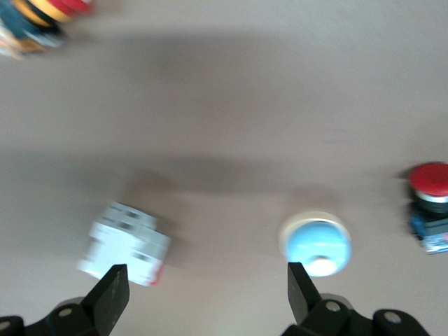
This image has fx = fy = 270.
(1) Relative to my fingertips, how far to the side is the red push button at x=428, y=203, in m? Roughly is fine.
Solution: Right: 0.18 metres
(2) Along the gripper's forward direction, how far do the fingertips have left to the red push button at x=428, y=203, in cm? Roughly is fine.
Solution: 6 centimetres
